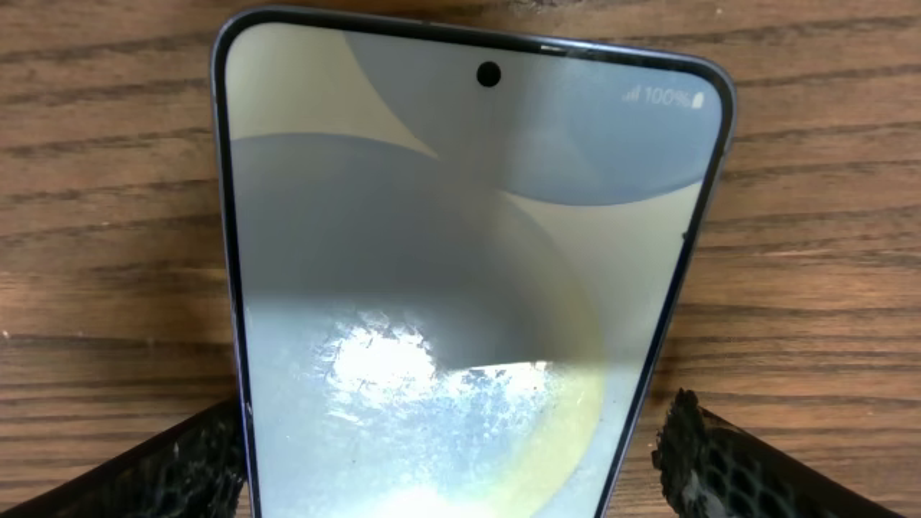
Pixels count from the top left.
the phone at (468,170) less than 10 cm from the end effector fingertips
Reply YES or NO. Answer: YES.
